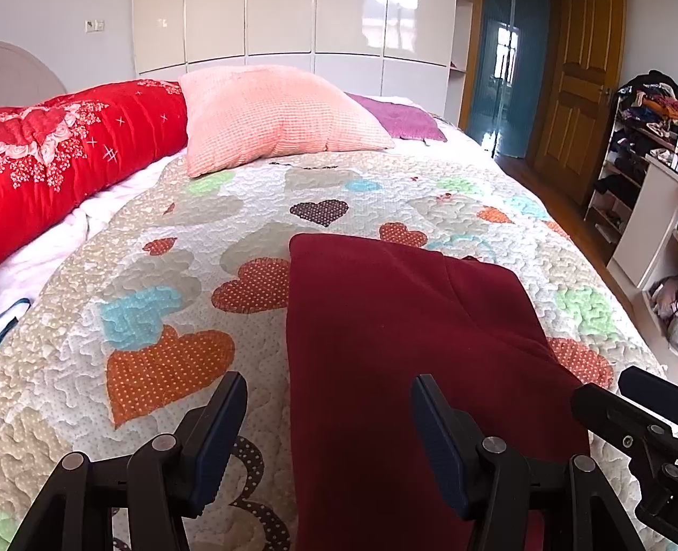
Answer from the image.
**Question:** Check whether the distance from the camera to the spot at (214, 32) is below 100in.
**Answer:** Yes

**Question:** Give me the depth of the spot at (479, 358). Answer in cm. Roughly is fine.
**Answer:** The depth is 16cm.

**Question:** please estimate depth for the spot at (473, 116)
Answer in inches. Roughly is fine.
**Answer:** Its depth is about 104in.

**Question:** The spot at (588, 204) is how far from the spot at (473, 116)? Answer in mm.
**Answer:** Best guess: 1346mm.

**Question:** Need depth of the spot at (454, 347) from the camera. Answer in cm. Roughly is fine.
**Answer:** Around 17cm.

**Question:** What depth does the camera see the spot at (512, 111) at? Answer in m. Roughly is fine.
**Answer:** The camera is 2.60m from the spot at (512, 111).

